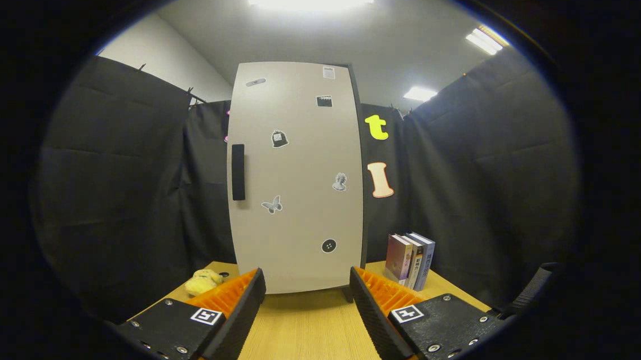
(1) Can you tell how much farther the camera is from the surface at (186, 221) than from the surface at (267, 215)?
Solution: Approximately 0.566 m
(2) Tell me the distance from the viewpoint to the cabinet at (296, 177).
Solution: Approximately 0.434 m
(3) What's the z-distance of the surface at (451, 191) from the camera?
Solution: Approximately 0.860 m
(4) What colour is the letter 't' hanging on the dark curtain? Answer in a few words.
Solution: Bright yellow
(5) Where along the depth axis is the surface at (334, 170), counting from the camera?
Solution: Approximately 0.466 m
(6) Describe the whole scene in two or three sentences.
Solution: A tall, pale door with a dark handle and several stickers stands on a light wooden surface, with dark curtains hanging around it. A yellow plush-like object sits to the left and a few books stand upright to the right. Two gripper fingers with orange parts and black-and-white markers reach in from the bottom of the view.
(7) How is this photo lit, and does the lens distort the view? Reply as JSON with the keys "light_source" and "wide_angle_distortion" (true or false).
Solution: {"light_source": "ceiling lights", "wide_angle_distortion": true}
